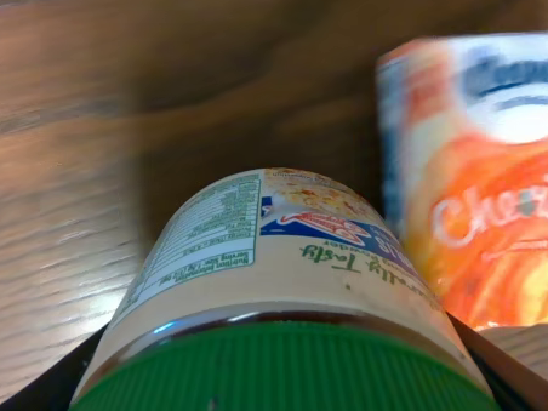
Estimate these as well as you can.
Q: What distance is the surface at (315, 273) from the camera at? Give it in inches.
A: 2.5 inches, roughly.
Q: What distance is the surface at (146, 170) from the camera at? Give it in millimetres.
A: Roughly 112 millimetres from the viewpoint.
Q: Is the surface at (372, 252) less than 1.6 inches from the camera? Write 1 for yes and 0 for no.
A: 0
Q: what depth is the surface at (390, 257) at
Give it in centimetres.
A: 7.6 centimetres from the camera.
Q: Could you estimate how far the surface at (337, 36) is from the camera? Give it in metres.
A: Roughly 0.111 metres from the viewpoint.
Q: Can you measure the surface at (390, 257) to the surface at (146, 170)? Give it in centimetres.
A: My estimate is 7.2 centimetres.
